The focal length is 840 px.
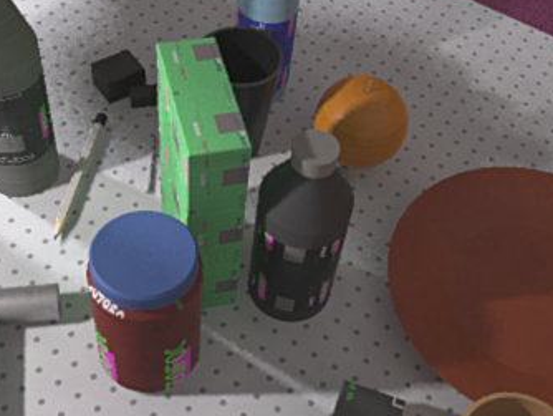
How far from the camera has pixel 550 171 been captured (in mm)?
757

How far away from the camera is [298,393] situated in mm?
603

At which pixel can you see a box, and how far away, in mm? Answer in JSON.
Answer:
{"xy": [204, 159], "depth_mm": 498}

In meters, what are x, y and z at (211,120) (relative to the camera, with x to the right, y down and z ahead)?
(-0.040, -0.053, 0.510)

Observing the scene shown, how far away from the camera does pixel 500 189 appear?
71.9 centimetres

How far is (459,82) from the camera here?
818 millimetres

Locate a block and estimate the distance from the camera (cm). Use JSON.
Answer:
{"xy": [118, 75], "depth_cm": 74.2}

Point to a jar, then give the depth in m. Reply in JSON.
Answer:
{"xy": [146, 299], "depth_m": 0.493}

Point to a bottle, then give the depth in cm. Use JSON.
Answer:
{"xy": [300, 229], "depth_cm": 54.6}

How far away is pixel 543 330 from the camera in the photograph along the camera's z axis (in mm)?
649

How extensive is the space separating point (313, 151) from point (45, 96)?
230 millimetres

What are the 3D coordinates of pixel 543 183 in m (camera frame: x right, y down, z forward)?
(0.231, -0.021, 0.724)

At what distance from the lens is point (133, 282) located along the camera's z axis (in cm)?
49.8

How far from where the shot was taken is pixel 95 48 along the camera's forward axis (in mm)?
799

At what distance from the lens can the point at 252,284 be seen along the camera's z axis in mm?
632
